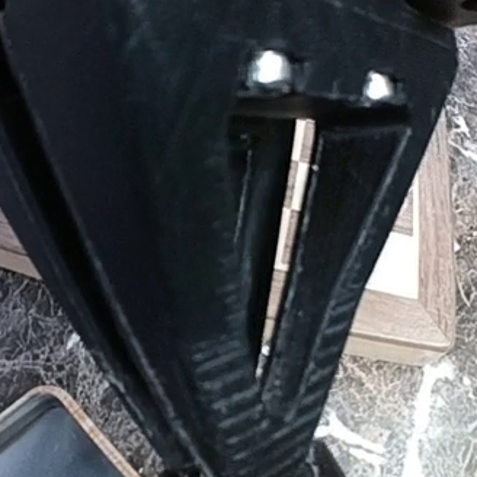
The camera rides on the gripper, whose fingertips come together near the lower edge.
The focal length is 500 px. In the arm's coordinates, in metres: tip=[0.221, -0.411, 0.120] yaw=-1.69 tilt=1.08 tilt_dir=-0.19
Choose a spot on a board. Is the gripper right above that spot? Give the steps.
Board: pixel (426, 284)
Going straight down, the gripper lands at: (251, 462)
Error right in the picture: about 0.093 m
Error up in the picture: about 0.087 m
Picture right, in the arm's axes = (cos(yaw), sin(yaw)) = (cos(-1.69), sin(-1.69)) = (-0.119, -0.993)
Picture up, in the arm's axes = (-sin(yaw), cos(yaw)) = (0.993, -0.119)
Move = error right * picture right + error up * picture up = 0.093 * (-0.119, -0.993) + 0.087 * (0.993, -0.119) = (0.075, -0.103) m
Goal = tip + move = (0.221, -0.411) + (0.075, -0.103) = (0.296, -0.514) m
Length of the move = sqrt(0.075^2 + (-0.103)^2) = 0.127 m
Lined up (within 0.02 m)? 0.127 >= 0.02, so no
